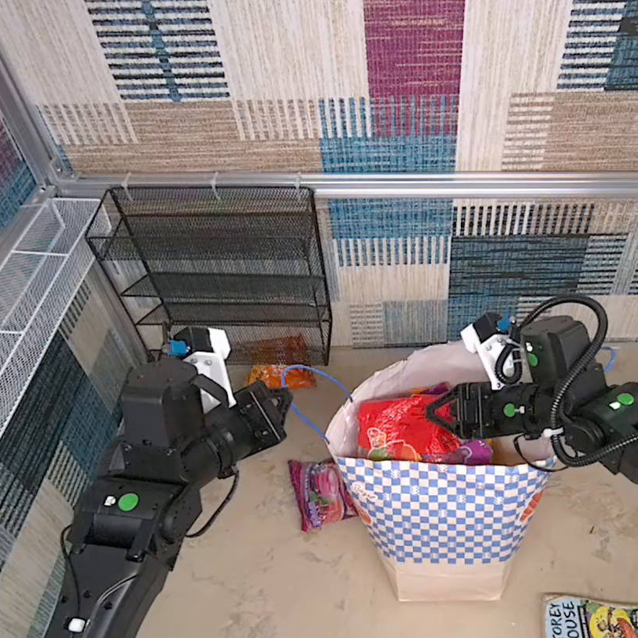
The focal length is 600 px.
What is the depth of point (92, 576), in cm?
44.5
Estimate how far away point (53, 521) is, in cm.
94.6
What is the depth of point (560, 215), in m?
1.06
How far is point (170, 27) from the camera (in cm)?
79.8
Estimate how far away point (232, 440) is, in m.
0.59
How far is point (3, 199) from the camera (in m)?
0.86
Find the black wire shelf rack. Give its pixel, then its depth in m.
(248, 263), 1.117 m
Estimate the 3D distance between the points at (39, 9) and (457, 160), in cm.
60.5
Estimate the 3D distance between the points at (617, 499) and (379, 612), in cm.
44.6
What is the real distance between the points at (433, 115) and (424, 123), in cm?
2.0
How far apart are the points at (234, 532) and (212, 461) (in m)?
0.44
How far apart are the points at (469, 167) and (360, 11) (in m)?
0.28
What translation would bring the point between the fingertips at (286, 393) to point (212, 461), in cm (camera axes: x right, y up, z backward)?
-4.2, -6.8, 14.5
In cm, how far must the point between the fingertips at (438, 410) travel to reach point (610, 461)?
26.0
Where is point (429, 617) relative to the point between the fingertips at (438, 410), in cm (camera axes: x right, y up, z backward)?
-0.9, -30.8, -9.9
